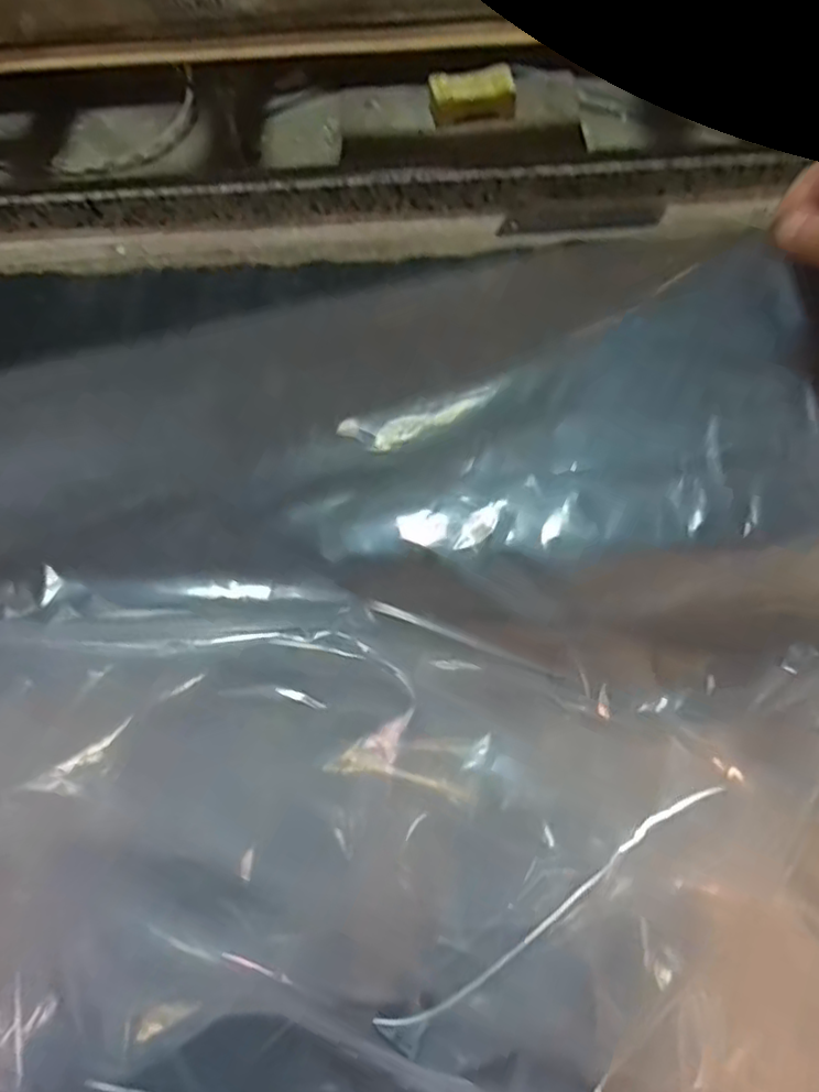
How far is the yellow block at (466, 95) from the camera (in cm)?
42.5
